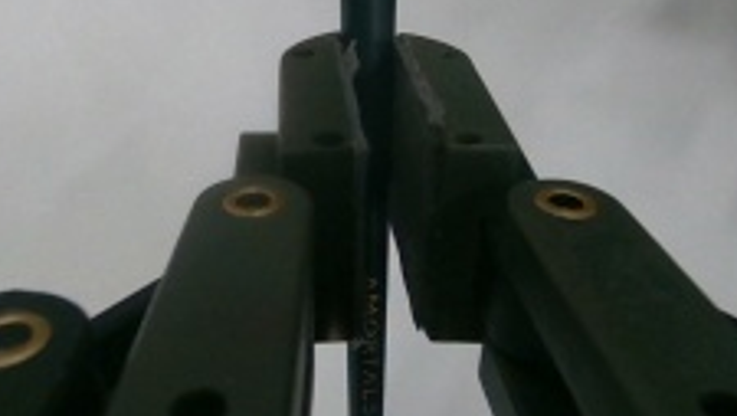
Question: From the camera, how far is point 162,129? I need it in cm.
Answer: 23.5 cm

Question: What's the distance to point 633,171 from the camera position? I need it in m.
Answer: 0.274 m

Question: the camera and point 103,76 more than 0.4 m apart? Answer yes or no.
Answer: no

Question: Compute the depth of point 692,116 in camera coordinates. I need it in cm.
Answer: 29.8 cm

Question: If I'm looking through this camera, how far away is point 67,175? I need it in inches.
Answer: 8.6 in

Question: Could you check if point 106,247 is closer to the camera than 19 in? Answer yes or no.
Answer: yes

